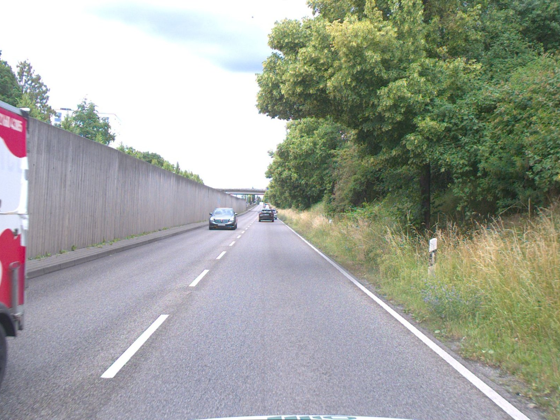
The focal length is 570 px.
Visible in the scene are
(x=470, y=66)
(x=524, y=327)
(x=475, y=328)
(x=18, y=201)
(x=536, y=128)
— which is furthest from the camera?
(x=470, y=66)

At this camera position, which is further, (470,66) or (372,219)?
(372,219)

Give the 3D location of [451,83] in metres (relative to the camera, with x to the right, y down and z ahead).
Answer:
(3.86, -2.70, 12.67)

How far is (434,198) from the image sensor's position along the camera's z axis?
60.6ft

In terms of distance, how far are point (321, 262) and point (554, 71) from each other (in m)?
7.65

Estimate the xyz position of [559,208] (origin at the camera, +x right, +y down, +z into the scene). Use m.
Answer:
(5.07, -0.02, 10.23)

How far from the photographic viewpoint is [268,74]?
630 inches

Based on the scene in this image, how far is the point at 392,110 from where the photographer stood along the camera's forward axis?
41.7 ft

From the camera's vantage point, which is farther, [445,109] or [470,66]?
[470,66]

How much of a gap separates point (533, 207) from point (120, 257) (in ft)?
37.7

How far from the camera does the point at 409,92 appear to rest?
40.6 ft

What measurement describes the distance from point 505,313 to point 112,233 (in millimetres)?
16437

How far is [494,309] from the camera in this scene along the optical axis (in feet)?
24.0

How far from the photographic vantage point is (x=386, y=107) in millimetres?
12547

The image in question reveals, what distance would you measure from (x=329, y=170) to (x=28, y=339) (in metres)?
29.6

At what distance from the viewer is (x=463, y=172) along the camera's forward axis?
1273cm

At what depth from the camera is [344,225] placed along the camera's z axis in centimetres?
2370

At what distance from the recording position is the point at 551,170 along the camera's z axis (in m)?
9.97

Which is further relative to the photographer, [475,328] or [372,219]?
[372,219]

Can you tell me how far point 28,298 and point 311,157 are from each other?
29519mm

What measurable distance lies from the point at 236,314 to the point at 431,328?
2.78 metres

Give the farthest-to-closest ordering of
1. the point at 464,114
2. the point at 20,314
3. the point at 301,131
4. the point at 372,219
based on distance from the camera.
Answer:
1. the point at 301,131
2. the point at 372,219
3. the point at 464,114
4. the point at 20,314

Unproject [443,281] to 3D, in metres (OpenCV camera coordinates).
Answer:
(2.58, 1.07, 8.91)
